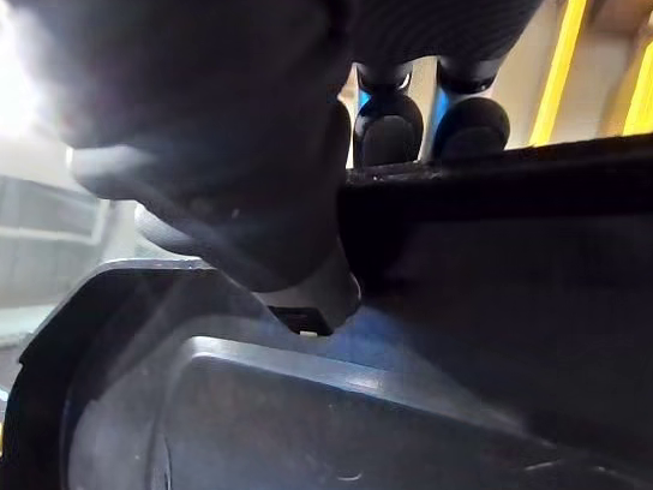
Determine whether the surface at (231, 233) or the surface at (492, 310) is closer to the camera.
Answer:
The surface at (231, 233) is closer.
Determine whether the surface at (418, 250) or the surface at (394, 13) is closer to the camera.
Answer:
The surface at (394, 13) is closer.
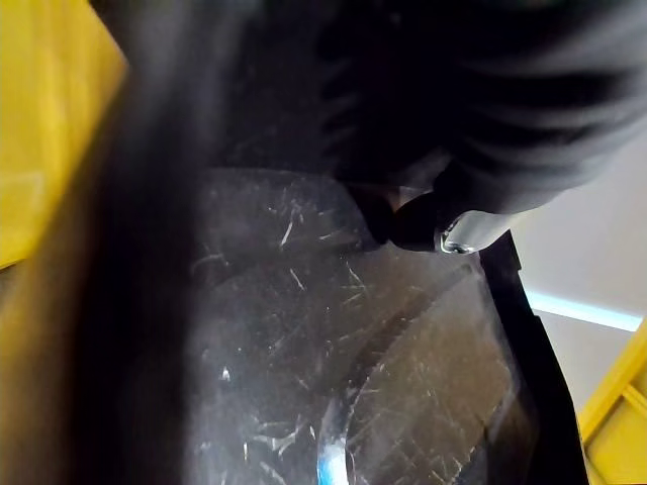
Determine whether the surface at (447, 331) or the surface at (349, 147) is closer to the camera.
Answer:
The surface at (349, 147) is closer.
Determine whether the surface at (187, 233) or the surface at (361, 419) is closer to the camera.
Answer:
The surface at (187, 233) is closer.
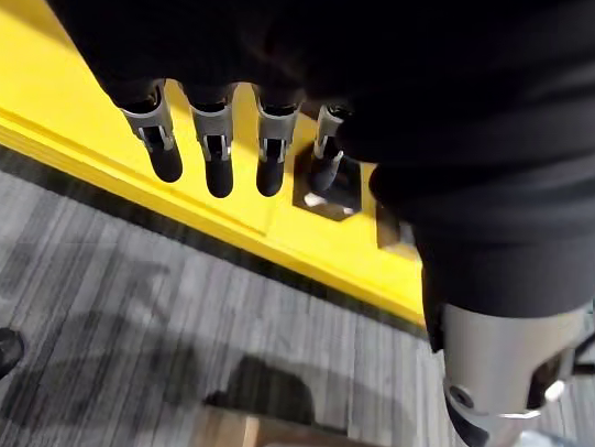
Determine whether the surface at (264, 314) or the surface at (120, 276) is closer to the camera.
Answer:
The surface at (120, 276) is closer.
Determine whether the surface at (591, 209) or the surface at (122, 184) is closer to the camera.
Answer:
The surface at (591, 209) is closer.
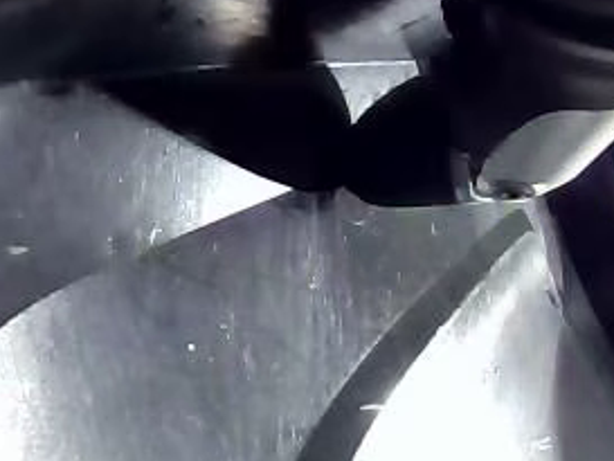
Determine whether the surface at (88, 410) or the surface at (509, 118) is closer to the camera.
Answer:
The surface at (88, 410) is closer.
